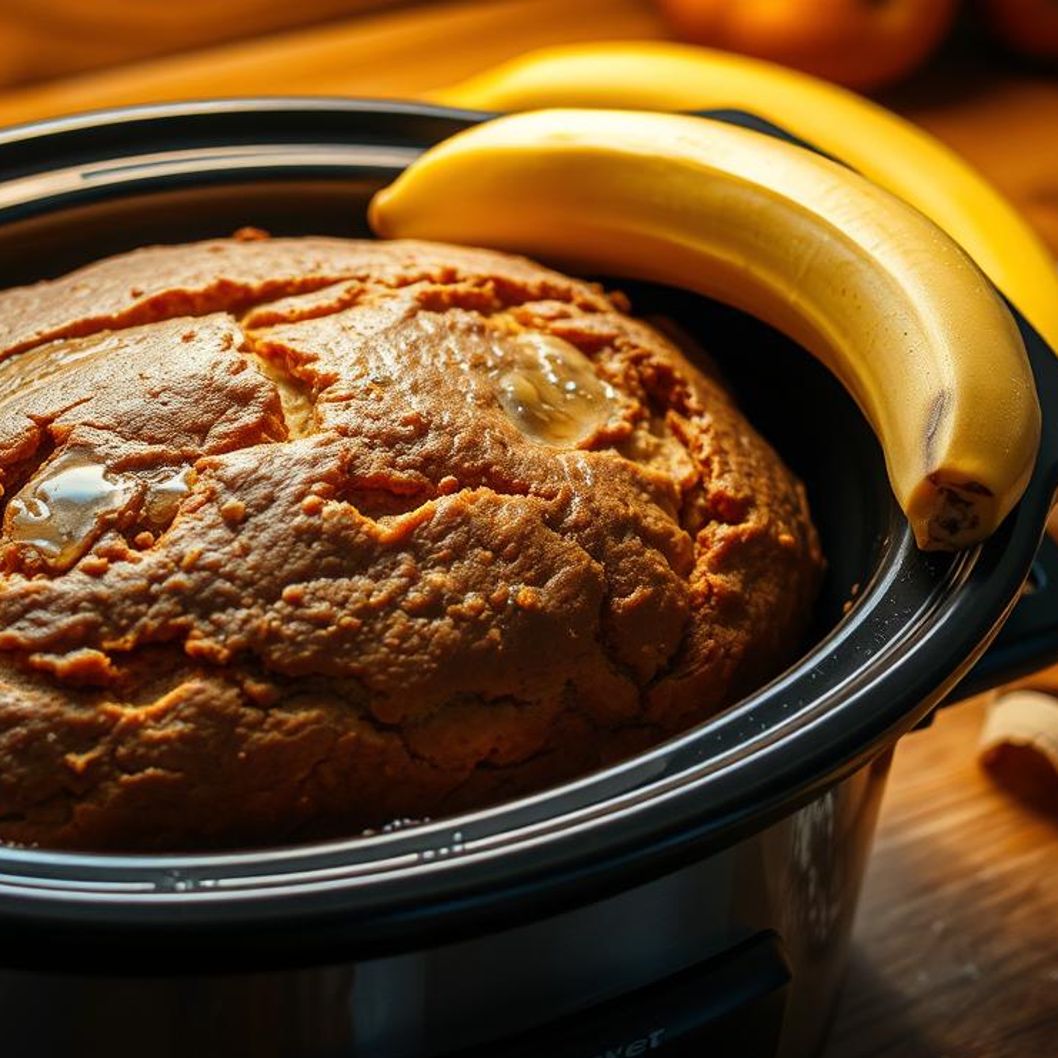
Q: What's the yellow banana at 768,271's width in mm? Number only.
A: 37
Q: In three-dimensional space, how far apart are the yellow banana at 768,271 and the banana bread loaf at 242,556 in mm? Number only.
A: 146
